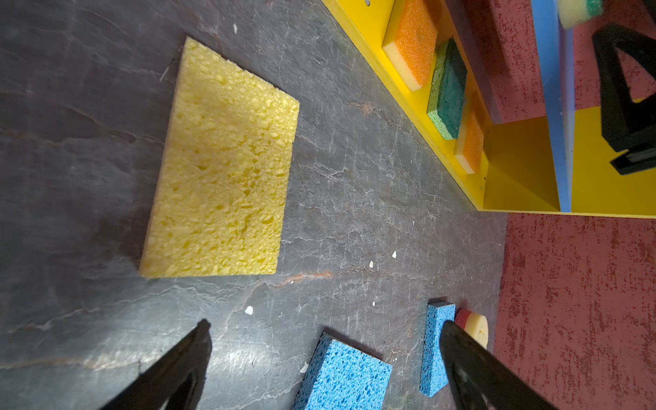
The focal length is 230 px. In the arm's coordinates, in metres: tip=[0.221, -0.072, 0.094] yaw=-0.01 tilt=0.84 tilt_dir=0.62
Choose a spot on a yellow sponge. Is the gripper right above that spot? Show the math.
Yellow sponge: pixel (224, 166)
Where the gripper would land: (237, 281)
Offset right in the picture ~ -0.014 m
Offset up in the picture ~ 0.072 m
Picture right, in the arm's axes = (cos(yaw), sin(yaw)) = (cos(-0.01), sin(-0.01)) = (1.000, -0.010)
Picture up, in the arm's axes = (-sin(yaw), cos(yaw)) = (0.010, 1.000)
Move = offset right * picture right + offset up * picture up = -0.014 * (1.000, -0.010) + 0.072 * (0.010, 1.000) = (-0.013, 0.072) m
Goal = tip + move = (0.221, -0.072) + (-0.013, 0.072) = (0.208, 0.000) m
Length of the move = sqrt((-0.013)**2 + 0.072**2) = 0.073 m
Lined up (within 0.02 m)? 0.073 >= 0.02, so no
